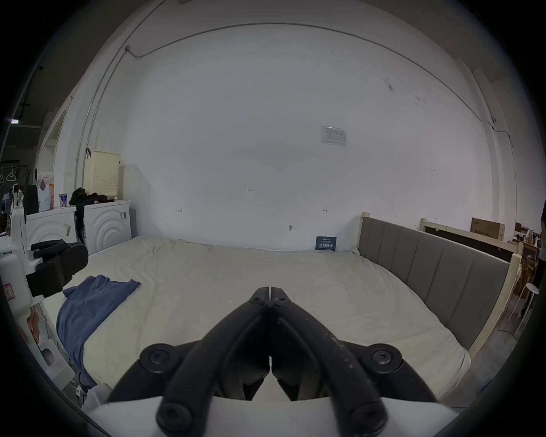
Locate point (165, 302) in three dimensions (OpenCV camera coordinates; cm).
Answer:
(-41.5, 32.2, 47.6)

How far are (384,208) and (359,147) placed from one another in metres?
0.59

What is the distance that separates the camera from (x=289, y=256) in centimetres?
112.5

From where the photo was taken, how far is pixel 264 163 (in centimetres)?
123.8

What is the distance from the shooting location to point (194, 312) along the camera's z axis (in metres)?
0.47

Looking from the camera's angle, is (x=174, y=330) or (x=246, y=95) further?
(x=246, y=95)

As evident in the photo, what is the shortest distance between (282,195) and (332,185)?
0.43m

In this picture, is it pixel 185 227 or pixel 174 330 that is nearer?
pixel 174 330

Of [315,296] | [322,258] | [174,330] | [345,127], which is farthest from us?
[345,127]

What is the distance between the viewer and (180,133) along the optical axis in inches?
47.46

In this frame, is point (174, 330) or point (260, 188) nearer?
point (174, 330)

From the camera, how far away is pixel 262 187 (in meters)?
1.26

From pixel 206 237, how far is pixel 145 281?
76.9 centimetres

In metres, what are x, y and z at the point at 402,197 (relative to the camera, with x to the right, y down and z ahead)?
(1.250, -0.208, 1.232)

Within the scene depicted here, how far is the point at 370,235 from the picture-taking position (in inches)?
40.63

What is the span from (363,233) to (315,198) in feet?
1.57

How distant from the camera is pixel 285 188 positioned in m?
1.26

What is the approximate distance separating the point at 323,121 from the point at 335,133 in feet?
0.49

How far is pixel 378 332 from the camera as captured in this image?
37.3cm

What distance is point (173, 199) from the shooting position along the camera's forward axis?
1292 mm

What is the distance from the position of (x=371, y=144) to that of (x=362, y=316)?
137.6 cm

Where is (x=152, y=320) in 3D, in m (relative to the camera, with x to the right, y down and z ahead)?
(-0.405, 0.342, 0.369)

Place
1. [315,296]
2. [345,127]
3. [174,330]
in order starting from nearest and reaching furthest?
[174,330], [315,296], [345,127]
